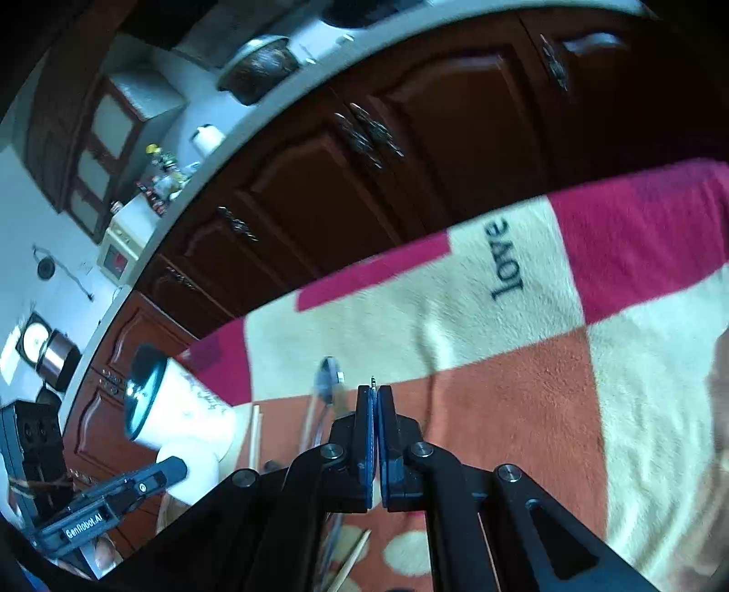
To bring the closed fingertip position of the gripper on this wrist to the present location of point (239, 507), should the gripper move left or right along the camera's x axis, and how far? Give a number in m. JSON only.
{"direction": "left", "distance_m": 0.033}

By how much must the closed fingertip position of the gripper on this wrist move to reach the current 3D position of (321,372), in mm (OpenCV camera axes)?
(-45, 11, 137)

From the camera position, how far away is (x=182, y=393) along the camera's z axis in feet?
0.842

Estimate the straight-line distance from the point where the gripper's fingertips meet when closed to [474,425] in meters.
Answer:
0.084

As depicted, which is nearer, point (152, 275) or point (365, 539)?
point (365, 539)

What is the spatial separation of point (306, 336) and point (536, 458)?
0.228m

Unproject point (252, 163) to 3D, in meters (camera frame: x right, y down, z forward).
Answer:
(-0.267, -0.372, 0.538)

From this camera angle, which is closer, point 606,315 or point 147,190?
point 606,315

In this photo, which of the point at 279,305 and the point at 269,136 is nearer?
the point at 279,305

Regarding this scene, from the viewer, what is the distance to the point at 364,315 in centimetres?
24.3

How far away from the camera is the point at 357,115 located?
0.441 metres

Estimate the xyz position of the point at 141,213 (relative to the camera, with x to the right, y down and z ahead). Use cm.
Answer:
(-116.5, -56.8, 101.0)

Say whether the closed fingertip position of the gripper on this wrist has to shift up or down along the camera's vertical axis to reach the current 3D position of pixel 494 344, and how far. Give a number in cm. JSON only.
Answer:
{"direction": "up", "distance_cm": 2.2}

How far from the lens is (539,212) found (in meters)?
0.164

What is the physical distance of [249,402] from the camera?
317 mm

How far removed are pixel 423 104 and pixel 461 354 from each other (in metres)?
0.489

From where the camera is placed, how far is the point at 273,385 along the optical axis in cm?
30.0

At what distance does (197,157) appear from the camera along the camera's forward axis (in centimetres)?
101.8

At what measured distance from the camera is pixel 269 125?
460mm

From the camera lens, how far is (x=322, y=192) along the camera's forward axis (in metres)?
0.598

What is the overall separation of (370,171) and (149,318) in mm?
1168

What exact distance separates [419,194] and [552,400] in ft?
1.792

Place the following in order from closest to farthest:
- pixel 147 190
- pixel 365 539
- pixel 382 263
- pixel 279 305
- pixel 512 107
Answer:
pixel 365 539, pixel 382 263, pixel 279 305, pixel 512 107, pixel 147 190

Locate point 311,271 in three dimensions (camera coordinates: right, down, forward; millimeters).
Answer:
(-164, -153, 810)

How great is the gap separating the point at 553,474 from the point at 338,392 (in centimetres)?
18.8

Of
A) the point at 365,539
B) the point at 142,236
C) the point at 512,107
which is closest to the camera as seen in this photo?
the point at 365,539

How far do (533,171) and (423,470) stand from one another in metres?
0.644
